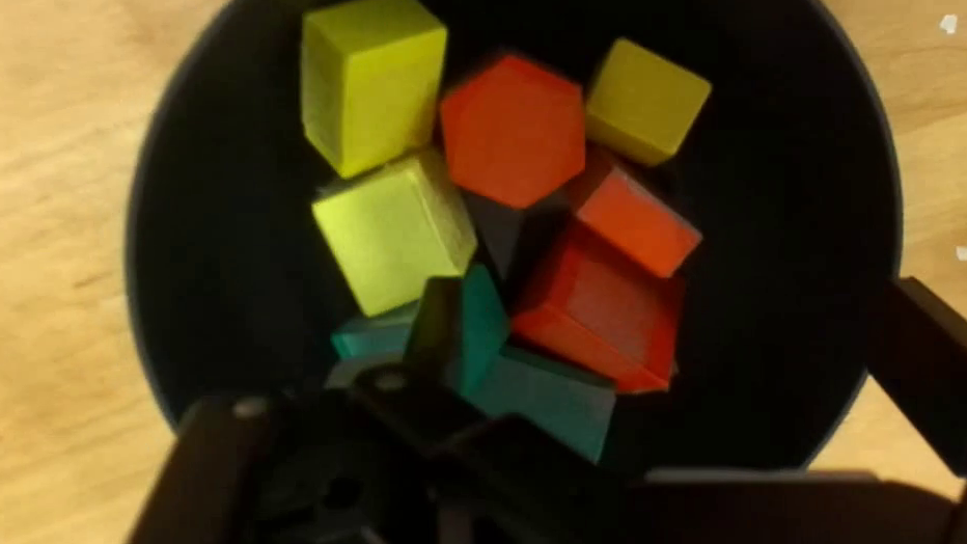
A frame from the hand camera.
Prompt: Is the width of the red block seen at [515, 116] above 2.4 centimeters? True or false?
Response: True.

